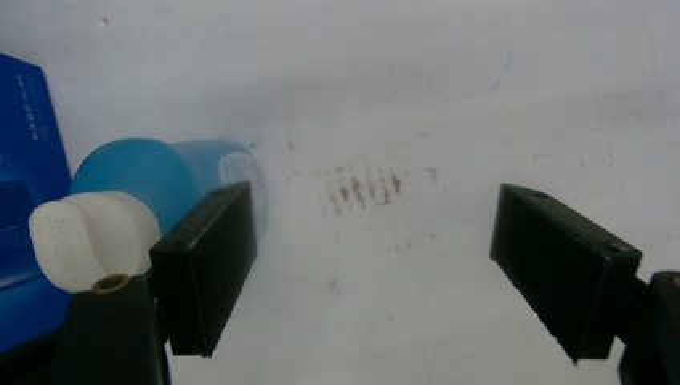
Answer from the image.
By my estimate, the point at 92,15 is 0.272 m from the camera.
A string stretched from the bottle near 161,172 to the white cap near 85,241 would measure 0.040 m.
The distance between the camera and the box near 24,161 comes out to 0.241 m.
Between the white cap near 85,241 and the bottle near 161,172, the one closer to the camera is the white cap.
The estimated depth of the point at 42,47 from the camera is 0.272 m.
Measured from the camera, the point at 331,283 is 0.305 m away.
The actual distance between the box near 24,161 and the point at 72,95 is close to 0.067 m.
The 3D distance between the point at 549,109 and the point at 47,262 comes to 0.344 m.
